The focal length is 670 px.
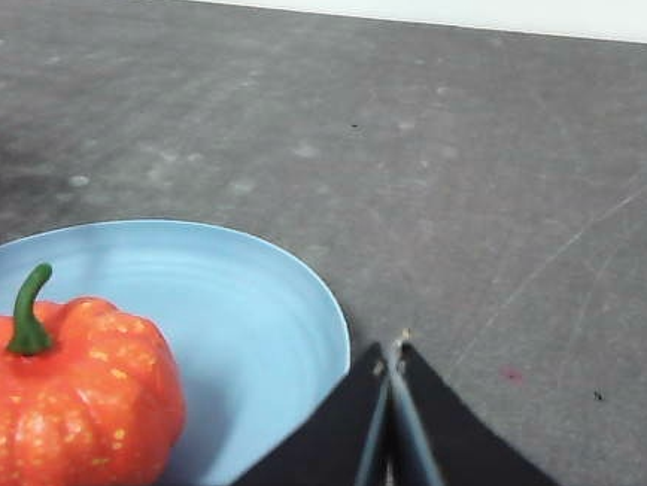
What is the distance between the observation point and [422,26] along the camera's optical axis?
0.726 meters

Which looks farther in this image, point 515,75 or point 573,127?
point 515,75

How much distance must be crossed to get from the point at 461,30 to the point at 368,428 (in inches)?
27.11

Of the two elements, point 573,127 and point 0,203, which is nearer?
point 0,203

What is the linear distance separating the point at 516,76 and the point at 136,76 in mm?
334

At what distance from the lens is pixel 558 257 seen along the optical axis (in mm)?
364

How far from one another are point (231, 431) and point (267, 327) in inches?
2.29

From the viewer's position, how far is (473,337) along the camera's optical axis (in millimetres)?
314

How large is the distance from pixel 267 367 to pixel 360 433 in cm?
21.0

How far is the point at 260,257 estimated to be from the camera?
0.336m

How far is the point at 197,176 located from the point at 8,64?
27.6 centimetres

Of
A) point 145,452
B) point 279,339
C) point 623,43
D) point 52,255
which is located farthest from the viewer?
point 623,43

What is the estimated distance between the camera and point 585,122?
51.0 cm

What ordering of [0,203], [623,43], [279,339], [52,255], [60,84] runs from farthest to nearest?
[623,43] > [60,84] > [0,203] > [52,255] > [279,339]

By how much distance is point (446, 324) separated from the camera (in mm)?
322

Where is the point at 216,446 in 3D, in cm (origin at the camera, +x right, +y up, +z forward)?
(-4.0, -7.8, 26.6)

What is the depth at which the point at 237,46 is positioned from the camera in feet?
2.170

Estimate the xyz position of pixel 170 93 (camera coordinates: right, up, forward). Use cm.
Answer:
(-12.4, 12.2, 56.2)

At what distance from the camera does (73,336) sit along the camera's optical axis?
0.237 metres

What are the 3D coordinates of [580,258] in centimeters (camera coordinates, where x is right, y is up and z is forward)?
(14.3, -0.9, 36.2)

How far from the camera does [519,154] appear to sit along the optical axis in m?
0.467

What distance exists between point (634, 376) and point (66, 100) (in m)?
0.460

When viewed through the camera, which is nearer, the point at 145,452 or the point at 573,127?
the point at 145,452
